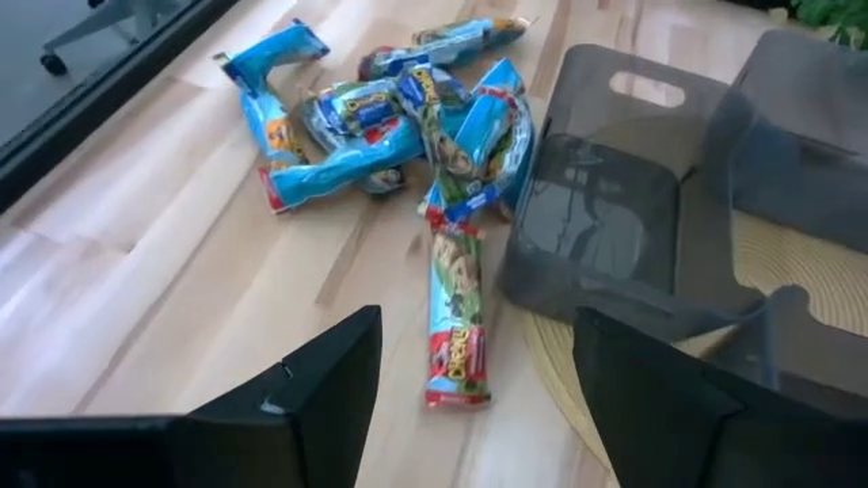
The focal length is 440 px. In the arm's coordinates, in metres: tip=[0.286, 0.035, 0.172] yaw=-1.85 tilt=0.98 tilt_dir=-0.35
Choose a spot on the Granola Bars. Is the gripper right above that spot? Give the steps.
Granola Bars: pixel (393, 115)
Going straight down, the gripper lands at: (424, 459)
Error right in the picture ~ -0.031 m
Error up in the picture ~ 0.227 m
Picture right, in the arm's axes = (cos(yaw), sin(yaw)) = (cos(-1.85), sin(-1.85)) = (-0.276, -0.961)
Picture up, in the arm's axes = (-sin(yaw), cos(yaw)) = (0.961, -0.276)
Move = error right * picture right + error up * picture up = -0.031 * (-0.276, -0.961) + 0.227 * (0.961, -0.276) = (0.227, -0.033) m
New position = tip + move = (0.286, 0.035) + (0.227, -0.033) = (0.513, 0.002) m
Distance to move = sqrt(0.227**2 + (-0.033)**2) = 0.229 m
Lined up (within 0.02 m)? 0.229 >= 0.02, so no
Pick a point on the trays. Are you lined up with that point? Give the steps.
Trays: pixel (638, 204)
Going straight down, the gripper lands at: (424, 459)
Error right in the picture ~ 0.168 m
Error up in the picture ~ 0.188 m
Picture right, in the arm's axes = (cos(yaw), sin(yaw)) = (cos(-1.85), sin(-1.85)) = (-0.276, -0.961)
Picture up, in the arm's axes = (-sin(yaw), cos(yaw)) = (0.961, -0.276)
Move = error right * picture right + error up * picture up = 0.168 * (-0.276, -0.961) + 0.188 * (0.961, -0.276) = (0.134, -0.213) m
New position = tip + move = (0.286, 0.035) + (0.134, -0.213) = (0.420, -0.178) m
Distance to move = sqrt(0.134**2 + (-0.213)**2) = 0.252 m
Lined up (within 0.02 m)? 0.252 >= 0.02, so no
